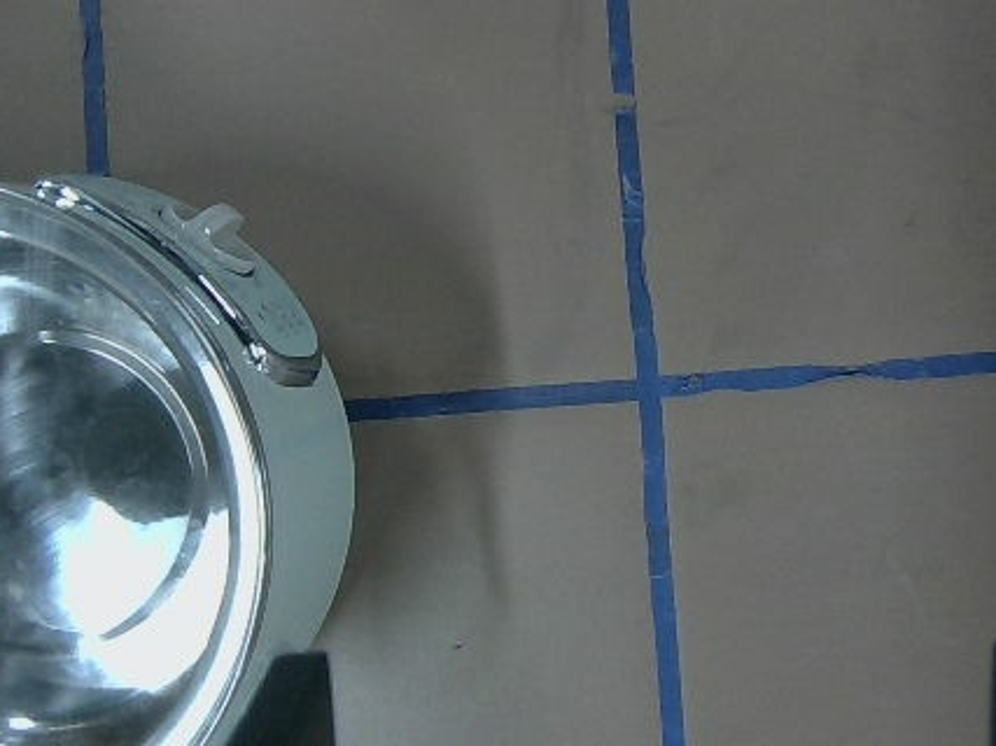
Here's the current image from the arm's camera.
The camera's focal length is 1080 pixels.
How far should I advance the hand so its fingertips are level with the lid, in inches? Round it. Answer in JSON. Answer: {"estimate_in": 11}
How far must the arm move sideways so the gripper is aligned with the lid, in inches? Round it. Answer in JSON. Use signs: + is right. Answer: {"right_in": -9}
